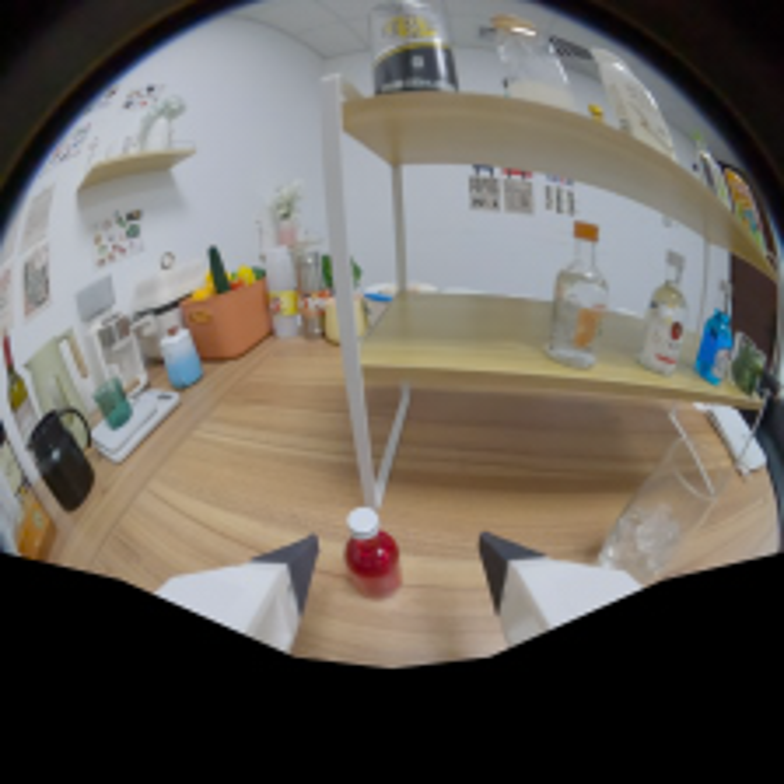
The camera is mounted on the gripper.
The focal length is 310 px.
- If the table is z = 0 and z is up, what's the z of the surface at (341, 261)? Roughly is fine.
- 22 centimeters
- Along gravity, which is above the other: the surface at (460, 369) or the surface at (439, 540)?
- the surface at (460, 369)
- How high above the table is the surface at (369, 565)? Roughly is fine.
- 6 centimeters
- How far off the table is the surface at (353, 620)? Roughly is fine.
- 0 centimeters
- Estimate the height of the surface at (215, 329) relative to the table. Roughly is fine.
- 8 centimeters
